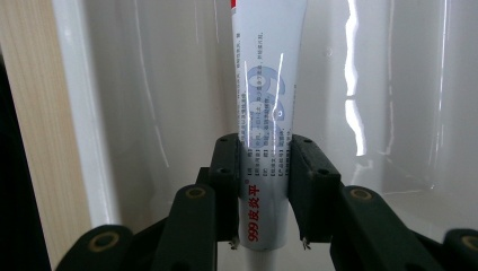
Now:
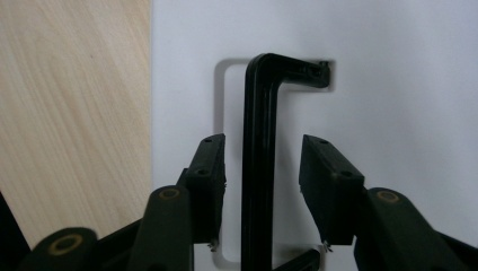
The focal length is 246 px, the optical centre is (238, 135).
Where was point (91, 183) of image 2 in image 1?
out of view
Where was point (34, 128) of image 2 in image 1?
out of view
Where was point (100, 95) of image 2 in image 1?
out of view
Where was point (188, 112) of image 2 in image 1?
out of view
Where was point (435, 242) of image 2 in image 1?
on the gripper
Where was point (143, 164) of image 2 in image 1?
out of view
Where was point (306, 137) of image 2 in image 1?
on the gripper
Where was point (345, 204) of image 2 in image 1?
on the gripper
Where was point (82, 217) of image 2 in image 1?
out of view
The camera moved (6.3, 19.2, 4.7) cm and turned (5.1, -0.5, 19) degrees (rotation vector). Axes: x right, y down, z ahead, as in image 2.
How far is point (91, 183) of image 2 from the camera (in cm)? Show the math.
Same point in image 1: out of view, so can't triangulate
Estimated depth: about 15.8 cm
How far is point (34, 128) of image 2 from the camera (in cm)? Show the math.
Same point in image 1: out of view, so can't triangulate
Estimated depth: about 15.6 cm
